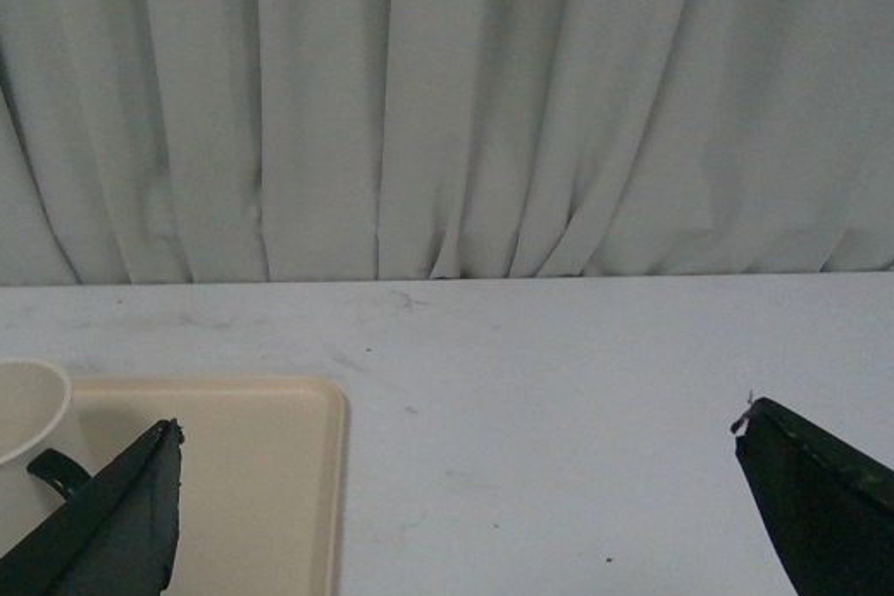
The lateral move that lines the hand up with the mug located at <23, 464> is 18.2 cm left.
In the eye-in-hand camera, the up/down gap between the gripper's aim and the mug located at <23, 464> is 18.0 cm down.
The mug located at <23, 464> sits 33.4 cm from the camera.
